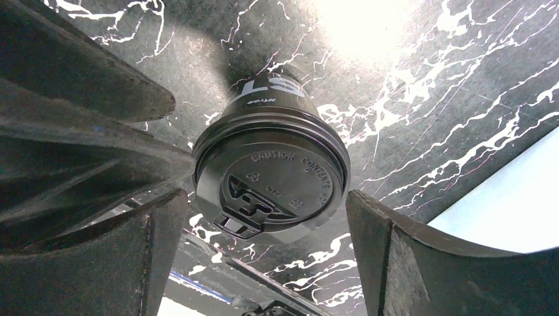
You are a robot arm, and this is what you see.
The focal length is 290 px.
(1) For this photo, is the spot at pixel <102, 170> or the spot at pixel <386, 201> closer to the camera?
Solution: The spot at pixel <102, 170>
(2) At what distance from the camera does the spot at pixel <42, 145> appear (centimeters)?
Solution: 8.1 cm
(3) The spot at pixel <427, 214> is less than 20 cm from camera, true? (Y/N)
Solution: N
